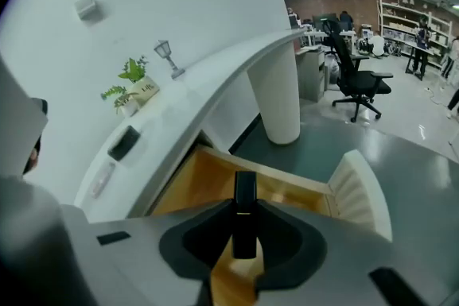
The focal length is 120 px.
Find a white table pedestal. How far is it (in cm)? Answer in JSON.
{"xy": [279, 97], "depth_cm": 62.9}
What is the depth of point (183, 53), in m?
0.528
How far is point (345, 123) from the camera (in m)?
0.868
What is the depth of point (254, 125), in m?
1.152
